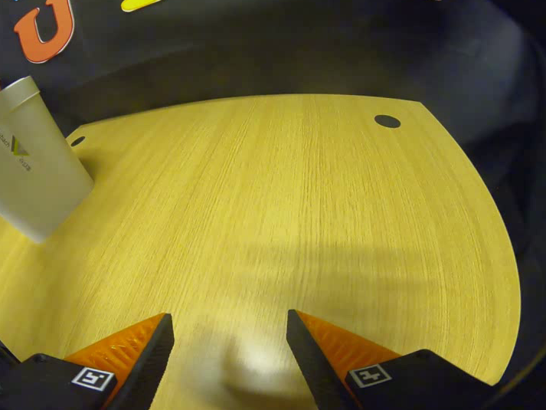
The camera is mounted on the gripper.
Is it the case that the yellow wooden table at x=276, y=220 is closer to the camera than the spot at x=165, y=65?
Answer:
yes
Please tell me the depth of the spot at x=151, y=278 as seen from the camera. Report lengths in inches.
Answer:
~9 inches
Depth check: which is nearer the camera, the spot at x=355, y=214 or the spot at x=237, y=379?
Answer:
the spot at x=237, y=379
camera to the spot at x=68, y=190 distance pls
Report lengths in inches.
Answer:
~12 inches
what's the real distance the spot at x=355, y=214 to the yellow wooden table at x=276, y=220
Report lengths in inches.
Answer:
~4 inches
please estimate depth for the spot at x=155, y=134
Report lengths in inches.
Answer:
~18 inches
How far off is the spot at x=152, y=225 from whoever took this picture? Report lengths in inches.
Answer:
~11 inches
